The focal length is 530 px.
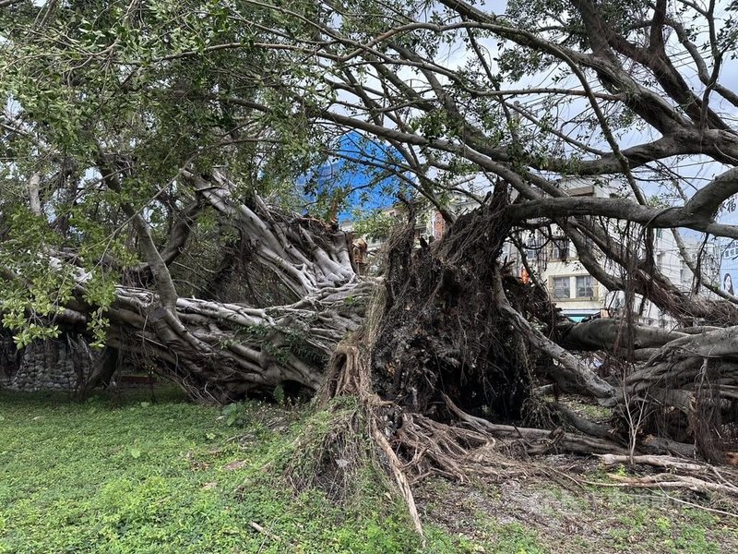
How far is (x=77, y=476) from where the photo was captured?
15.1 feet

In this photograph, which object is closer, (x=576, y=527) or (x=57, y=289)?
(x=576, y=527)

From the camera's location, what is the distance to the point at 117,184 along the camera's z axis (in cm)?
647

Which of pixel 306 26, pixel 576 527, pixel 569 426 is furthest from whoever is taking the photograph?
pixel 569 426

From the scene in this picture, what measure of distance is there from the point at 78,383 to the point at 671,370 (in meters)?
9.67

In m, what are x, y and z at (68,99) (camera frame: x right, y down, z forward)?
(-2.23, -1.32, 3.95)

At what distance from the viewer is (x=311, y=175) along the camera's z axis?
8070 mm

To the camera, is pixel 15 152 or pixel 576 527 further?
pixel 15 152

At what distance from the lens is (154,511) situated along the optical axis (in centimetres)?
338

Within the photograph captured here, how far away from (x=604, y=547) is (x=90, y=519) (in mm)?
3246

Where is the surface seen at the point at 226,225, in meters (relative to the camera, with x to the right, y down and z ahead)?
(-2.64, -0.95, 9.85)

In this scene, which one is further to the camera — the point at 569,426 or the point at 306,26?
the point at 569,426

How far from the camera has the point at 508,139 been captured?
6.12 metres

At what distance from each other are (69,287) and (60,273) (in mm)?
267

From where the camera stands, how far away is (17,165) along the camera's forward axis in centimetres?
735

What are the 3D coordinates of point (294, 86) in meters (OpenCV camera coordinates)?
(-0.62, -1.59, 4.45)

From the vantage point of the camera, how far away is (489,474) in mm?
4512

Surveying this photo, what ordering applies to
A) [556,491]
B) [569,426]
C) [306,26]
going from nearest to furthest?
[556,491]
[306,26]
[569,426]

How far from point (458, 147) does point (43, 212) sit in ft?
19.0

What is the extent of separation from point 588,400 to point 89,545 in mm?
6179

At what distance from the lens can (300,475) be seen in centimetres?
391

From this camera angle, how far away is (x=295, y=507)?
3590 millimetres

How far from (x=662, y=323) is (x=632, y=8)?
11.9 ft
